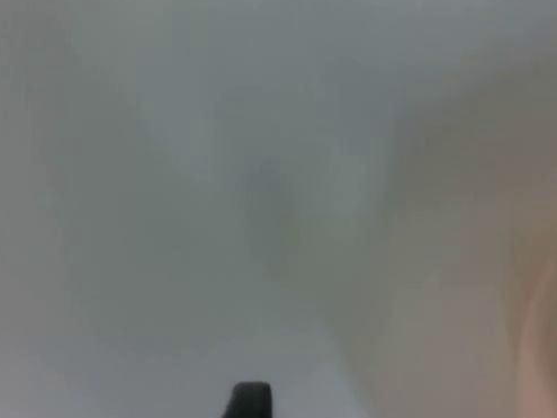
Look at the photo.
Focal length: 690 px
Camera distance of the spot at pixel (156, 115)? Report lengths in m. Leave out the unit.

0.166

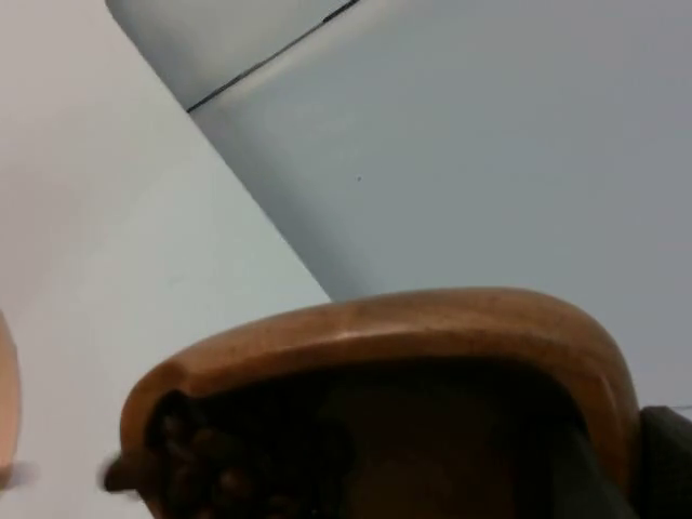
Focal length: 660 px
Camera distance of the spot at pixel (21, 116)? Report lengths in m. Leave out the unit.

0.400

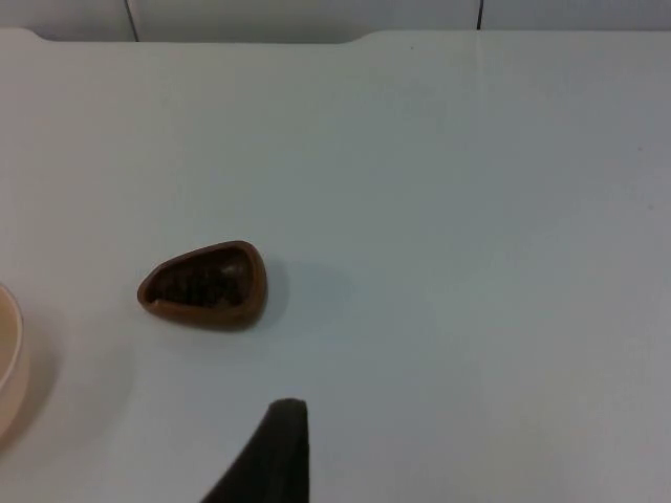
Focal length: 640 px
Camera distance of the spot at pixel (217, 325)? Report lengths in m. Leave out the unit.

0.465

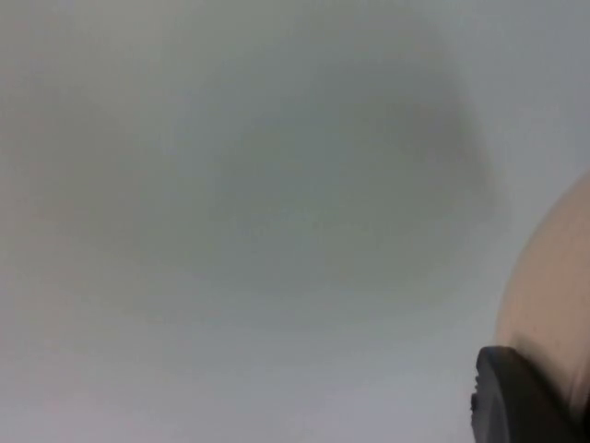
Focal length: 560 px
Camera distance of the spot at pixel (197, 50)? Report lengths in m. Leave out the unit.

0.269

